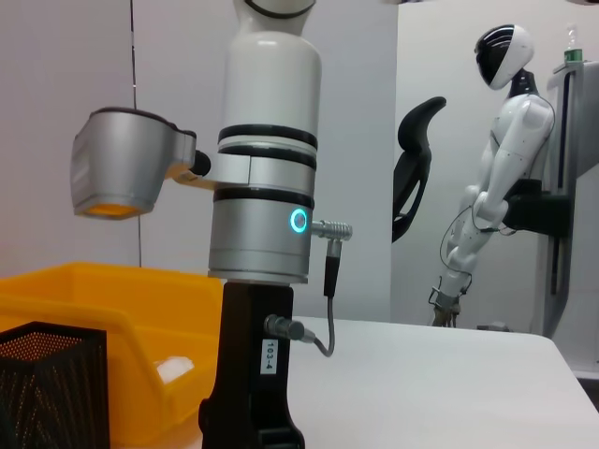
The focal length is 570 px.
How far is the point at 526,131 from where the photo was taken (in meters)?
1.725

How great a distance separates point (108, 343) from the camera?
449 mm

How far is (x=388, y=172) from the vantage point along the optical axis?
85.2 centimetres

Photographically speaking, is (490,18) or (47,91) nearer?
(47,91)

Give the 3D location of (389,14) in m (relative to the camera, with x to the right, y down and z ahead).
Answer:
(0.139, -0.306, 0.826)

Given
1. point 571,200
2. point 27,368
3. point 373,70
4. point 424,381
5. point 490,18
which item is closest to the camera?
point 27,368

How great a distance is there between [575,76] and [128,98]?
1.475 m

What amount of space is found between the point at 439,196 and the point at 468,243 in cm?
67.2

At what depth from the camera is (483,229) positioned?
1.801m

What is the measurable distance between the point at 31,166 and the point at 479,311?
203.9 centimetres

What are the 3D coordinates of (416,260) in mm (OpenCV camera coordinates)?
(548, 149, 2525)

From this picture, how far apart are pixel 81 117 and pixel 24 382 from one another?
588 millimetres

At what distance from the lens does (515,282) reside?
2.420m

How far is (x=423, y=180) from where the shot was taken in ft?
6.630

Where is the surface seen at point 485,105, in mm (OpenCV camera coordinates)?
(791, -503, 2367)

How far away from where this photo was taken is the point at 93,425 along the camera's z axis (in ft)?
1.373

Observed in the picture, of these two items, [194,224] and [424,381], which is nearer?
[424,381]

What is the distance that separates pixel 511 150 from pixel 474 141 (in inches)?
26.30

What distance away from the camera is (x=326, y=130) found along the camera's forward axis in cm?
85.2

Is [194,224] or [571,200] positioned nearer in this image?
[194,224]

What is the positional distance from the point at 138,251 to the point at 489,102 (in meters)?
1.885

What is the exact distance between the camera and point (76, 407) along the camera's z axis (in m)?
0.402

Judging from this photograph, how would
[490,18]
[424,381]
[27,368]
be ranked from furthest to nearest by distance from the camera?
[490,18] → [424,381] → [27,368]
